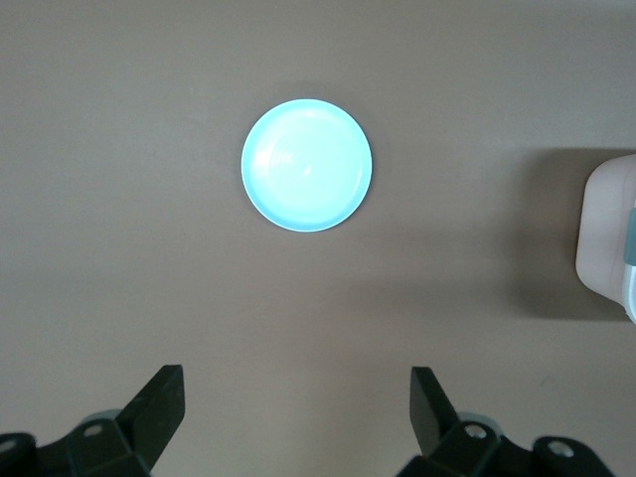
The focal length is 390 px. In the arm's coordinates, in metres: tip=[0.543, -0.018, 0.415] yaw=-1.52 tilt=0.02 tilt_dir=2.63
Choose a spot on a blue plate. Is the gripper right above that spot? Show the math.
Blue plate: at (305, 166)
Spot straight below the gripper: (318, 253)
Gap right in the picture ≈ -0.015 m
Gap up in the picture ≈ 0.129 m
Picture right, in the arm's axes = (cos(yaw), sin(yaw)) = (cos(-1.52), sin(-1.52)) = (0.051, -0.999)
Picture up, in the arm's axes = (-sin(yaw), cos(yaw)) = (0.999, 0.051)
Move = gap right × picture right + gap up × picture up = -0.015 × (0.051, -0.999) + 0.129 × (0.999, 0.051) = (0.128, 0.022) m
New position = tip + move = (0.543, -0.018) + (0.128, 0.022) = (0.671, 0.004) m
Distance to move = √(0.128² + 0.022²) = 0.130 m
Lined up (within 0.02 m)? 0.130 ≥ 0.02, so no
